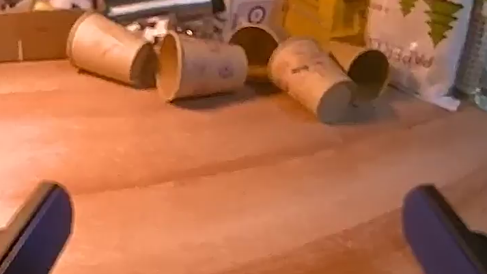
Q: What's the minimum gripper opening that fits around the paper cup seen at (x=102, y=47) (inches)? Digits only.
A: 2.3
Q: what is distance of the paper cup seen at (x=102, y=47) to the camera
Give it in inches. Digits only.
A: 17.6
